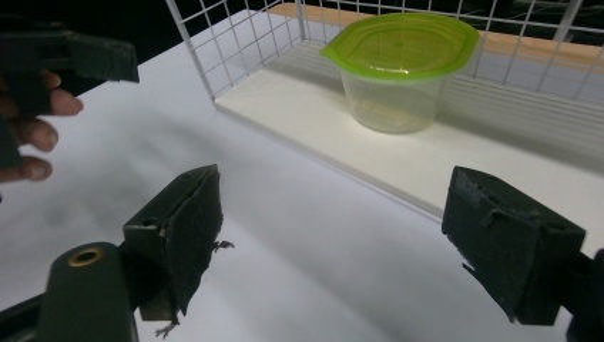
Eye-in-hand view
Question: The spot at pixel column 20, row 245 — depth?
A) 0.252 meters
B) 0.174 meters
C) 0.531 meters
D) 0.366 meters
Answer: A)

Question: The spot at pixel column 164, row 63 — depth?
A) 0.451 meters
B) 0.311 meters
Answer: A)

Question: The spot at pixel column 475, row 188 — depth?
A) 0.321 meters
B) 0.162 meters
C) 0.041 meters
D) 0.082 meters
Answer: D)

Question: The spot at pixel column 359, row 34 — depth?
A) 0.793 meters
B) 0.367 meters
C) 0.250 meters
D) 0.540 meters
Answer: C)

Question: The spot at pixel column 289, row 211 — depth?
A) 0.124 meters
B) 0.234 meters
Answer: B)

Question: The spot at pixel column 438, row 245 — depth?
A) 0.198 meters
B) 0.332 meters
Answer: A)

